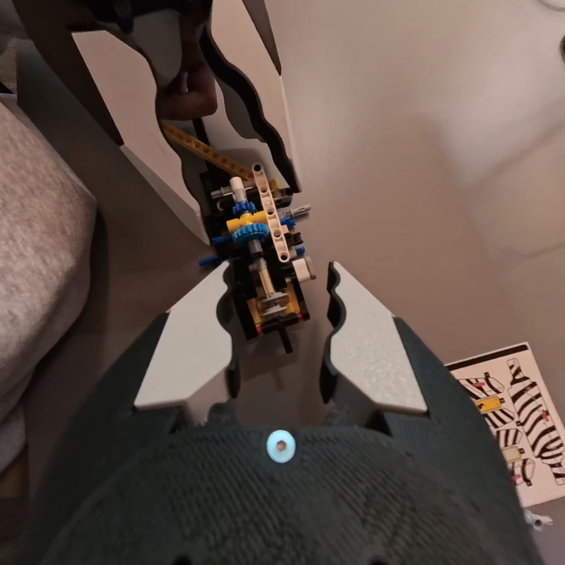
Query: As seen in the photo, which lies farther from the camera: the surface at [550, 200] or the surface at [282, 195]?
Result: the surface at [550, 200]
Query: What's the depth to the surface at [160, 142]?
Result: 119 mm
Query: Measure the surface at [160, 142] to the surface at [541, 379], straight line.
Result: 304 mm
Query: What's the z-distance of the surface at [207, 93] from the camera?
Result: 169 mm
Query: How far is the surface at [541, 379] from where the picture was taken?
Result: 182 mm
